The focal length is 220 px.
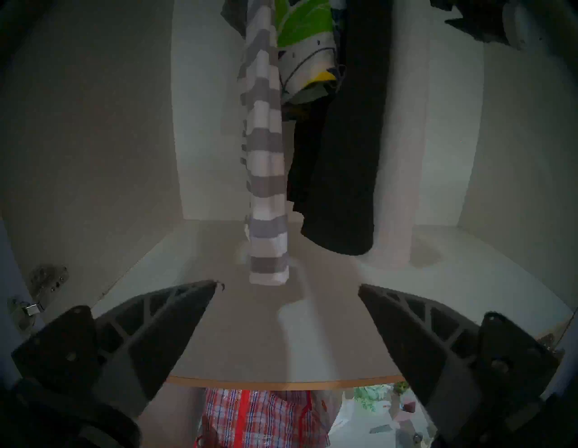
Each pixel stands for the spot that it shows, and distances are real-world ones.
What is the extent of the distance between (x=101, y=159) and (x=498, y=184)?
98.2 cm

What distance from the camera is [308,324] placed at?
321 millimetres

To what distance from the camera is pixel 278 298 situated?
374 millimetres

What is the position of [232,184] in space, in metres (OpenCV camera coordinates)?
(-0.164, -0.117, 0.659)

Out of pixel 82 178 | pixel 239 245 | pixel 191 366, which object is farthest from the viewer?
pixel 239 245

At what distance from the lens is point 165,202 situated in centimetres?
57.4

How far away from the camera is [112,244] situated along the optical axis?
1.218ft

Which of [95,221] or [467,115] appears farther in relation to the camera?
[467,115]

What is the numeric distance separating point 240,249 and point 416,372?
0.494m

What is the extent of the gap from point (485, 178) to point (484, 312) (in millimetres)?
495

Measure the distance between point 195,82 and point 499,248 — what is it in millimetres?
990

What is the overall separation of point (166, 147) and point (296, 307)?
52.6 centimetres

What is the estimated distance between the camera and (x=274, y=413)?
0.650m

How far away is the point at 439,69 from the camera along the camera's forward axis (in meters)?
0.540

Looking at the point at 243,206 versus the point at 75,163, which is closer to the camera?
the point at 75,163

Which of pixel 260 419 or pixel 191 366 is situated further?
pixel 260 419

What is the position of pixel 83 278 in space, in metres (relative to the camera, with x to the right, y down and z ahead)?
(-0.323, 0.088, 0.294)

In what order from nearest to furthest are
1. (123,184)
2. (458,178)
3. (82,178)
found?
1. (82,178)
2. (123,184)
3. (458,178)

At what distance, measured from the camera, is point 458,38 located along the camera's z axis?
497 mm

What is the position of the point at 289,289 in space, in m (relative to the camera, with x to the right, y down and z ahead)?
(0.004, 0.122, 0.395)

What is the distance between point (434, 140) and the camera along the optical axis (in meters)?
0.621

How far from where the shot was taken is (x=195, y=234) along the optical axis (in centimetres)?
60.7

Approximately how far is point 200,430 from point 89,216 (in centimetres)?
76.1
